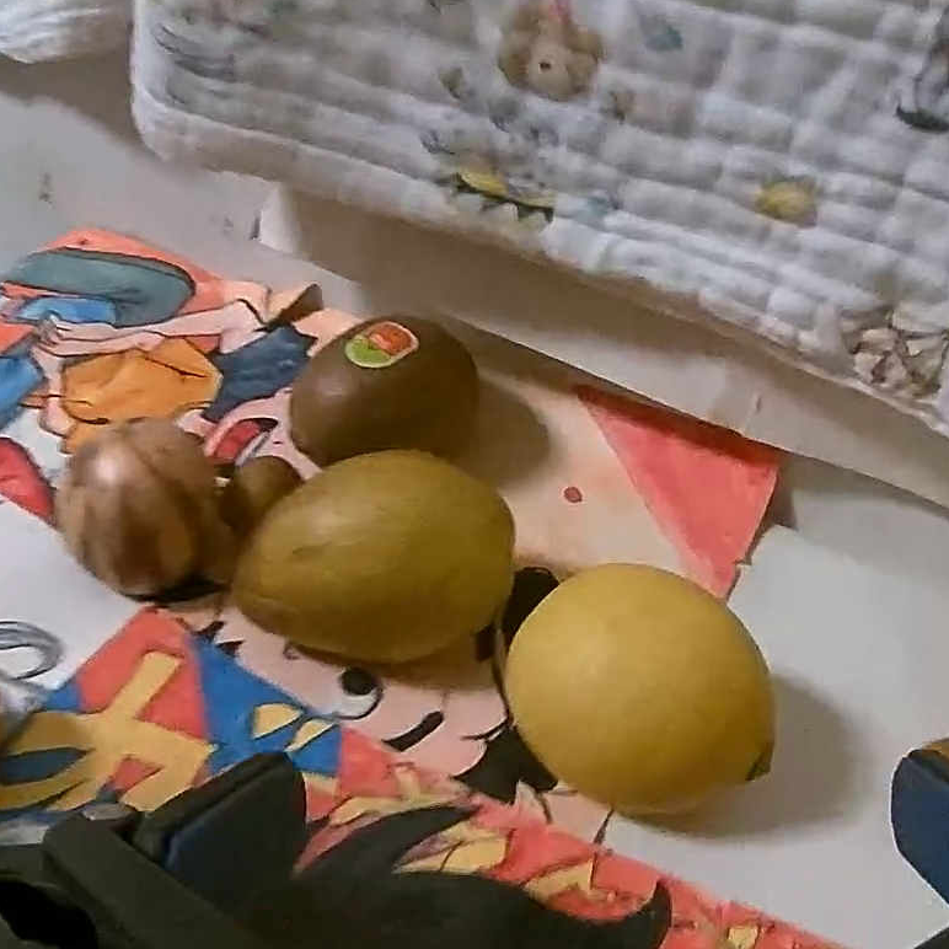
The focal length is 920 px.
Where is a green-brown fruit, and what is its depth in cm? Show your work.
Pixel: (376, 555)
Endpoints: (263, 512), (503, 604)
Apparent size = √((503 - 263)² + (604 - 512)²) = 257 px
Physical size ≈ 6.5 cm
Distance from the camera = focal length × physical size / apparent size = 920 × 6.5 / 257 = 23.3 cm
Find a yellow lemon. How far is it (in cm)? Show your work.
Pixel: (641, 690)
Endpoints: (507, 703), (770, 677)
Apparent size = √((770 - 507)² + (703 - 677)²) = 264 px
Physical size ≈ 6.1 cm
Distance from the camera = focal length × physical size / apparent size = 920 × 6.1 / 264 = 21.3 cm
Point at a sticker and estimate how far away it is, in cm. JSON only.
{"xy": [381, 347], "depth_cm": 27.5}
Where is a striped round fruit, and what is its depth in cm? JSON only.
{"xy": [137, 503], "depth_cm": 22.3}
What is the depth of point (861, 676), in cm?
26.4
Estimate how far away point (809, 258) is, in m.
0.238
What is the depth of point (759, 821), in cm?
22.0
